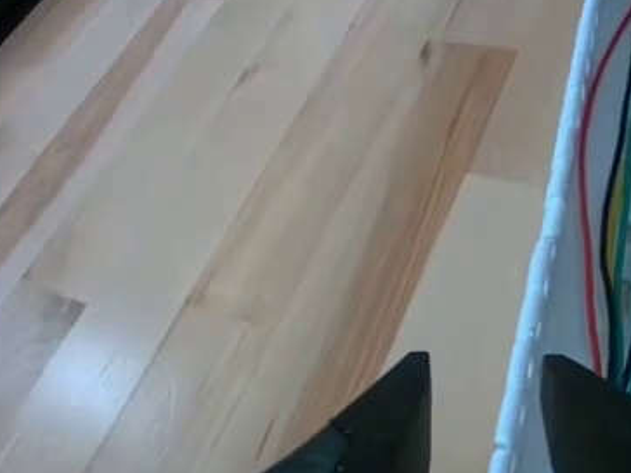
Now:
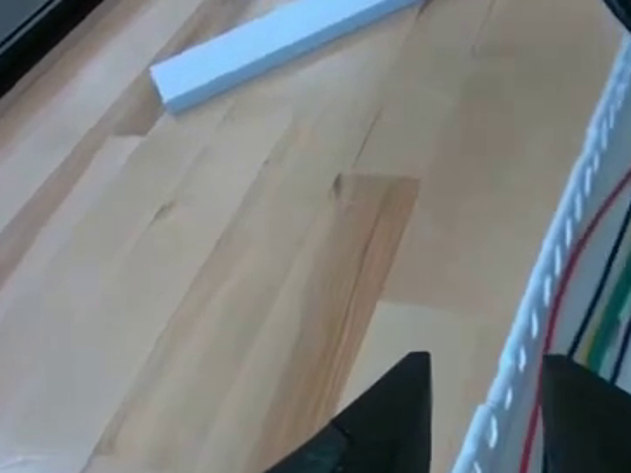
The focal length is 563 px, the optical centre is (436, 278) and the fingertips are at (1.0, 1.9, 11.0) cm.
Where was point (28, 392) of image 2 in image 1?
[123, 245]
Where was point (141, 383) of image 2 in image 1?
[228, 242]
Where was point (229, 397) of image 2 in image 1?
[315, 259]
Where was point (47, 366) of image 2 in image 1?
[139, 222]
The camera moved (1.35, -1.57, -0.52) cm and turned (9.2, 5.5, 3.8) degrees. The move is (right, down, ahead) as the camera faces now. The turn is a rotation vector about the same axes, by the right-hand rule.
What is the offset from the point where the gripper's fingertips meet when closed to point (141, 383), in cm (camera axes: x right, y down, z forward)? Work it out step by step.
Match in image 1: (228, 242)
Lens distortion: small
Corrected for the turn = (228, 242) rotated by (-9.2, -5.5, -3.8) degrees = (164, 349)
Disparity in y = 349 − 383 = -34 px
Pixels from centre = 349 − 278 = 71 px
Depth = (focal length × move down − pixels from centre × move ahead) ÷ disparity = (563 × (-1.57) − 71 × (-0.52)) ÷ (-34) = (-883.91 − (-36.92)) ÷ (-34) = -846.99 ÷ (-34) = 24.9 cm
Right of the camera ≈ -13.2 cm
Down from the camera ≈ 4.7 cm
From the fingertips = (right, down, depth) − fingertips = (-13.2, 4.7, 24.9) − (1.0, 1.9, 11.0) = (-14.2, 2.8, 13.9) cm
Would closing now pinch that exact spot? no
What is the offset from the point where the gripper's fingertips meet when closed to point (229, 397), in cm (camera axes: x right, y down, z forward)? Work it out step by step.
Match in image 1: (315, 259)
Lens distortion: small
Corrected for the turn = (315, 259) rotated by (-9.2, -5.5, -3.8) degrees = (258, 361)
Disparity in y = 361 − 397 = -36 px
Pixels from centre = 361 − 278 = 83 px
Depth = (focal length × move down − pixels from centre × move ahead) ÷ disparity = (563 × (-1.57) − 83 × (-0.52)) ÷ (-36) = (-883.91 − (-43.16)) ÷ (-36) = -840.75 ÷ (-36) = 23.4 cm
Right of the camera = (x − centre x) × depth ÷ focal length = (229 − 436) × 23.4 ÷ 563 = -8.6 cm
Down from the camera = (y − centre y) × depth ÷ focal length = (397 − 278) × 23.4 ÷ 563 = 4.9 cm
From the fingertips = (right, down, depth) − fingertips = (-8.6, 4.9, 23.4) − (1.0, 1.9, 11.0) = (-9.6, 3.0, 12.4) cm
Would closing now pinch that exact spot? no
